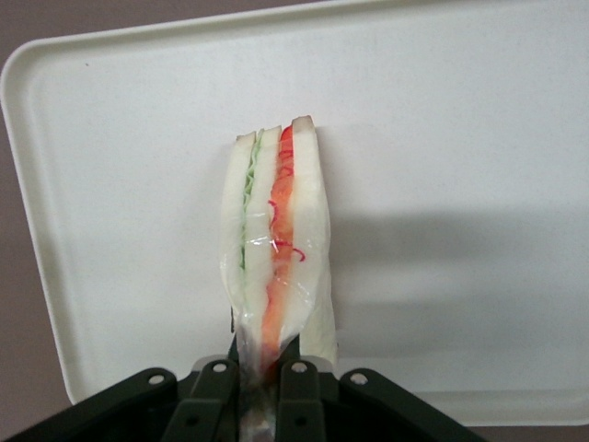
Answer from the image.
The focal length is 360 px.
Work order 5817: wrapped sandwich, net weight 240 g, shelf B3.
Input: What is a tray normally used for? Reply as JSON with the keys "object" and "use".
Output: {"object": "tray", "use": "holding and carrying items"}
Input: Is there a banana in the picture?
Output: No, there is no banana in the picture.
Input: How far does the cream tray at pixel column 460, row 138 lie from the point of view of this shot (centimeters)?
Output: 21.1 cm.
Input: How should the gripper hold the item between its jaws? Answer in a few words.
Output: Gently, without squashing it.
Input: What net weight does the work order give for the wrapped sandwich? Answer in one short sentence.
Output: The work order gives a net weight of 240 g.
